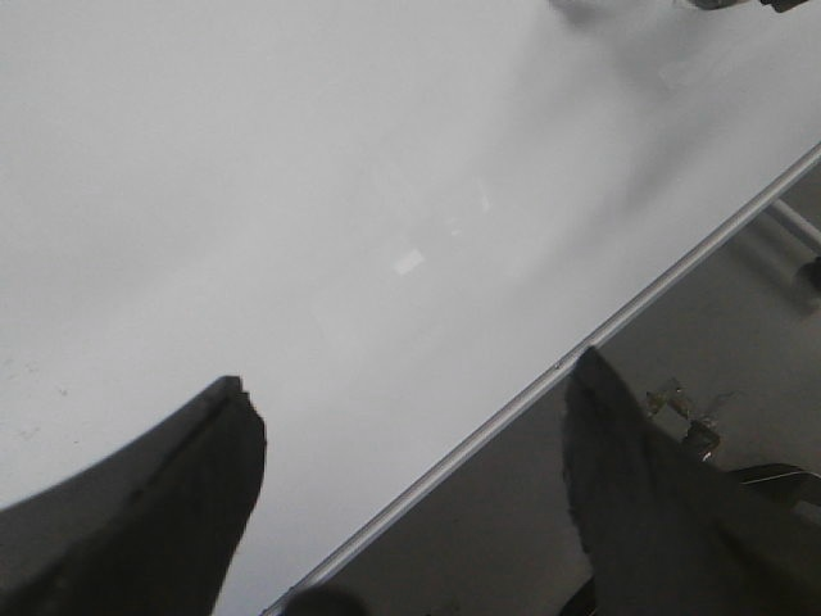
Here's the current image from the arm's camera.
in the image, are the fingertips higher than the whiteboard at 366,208 Nope.
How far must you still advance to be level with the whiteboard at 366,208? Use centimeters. 22.8
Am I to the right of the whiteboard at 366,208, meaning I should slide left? Yep.
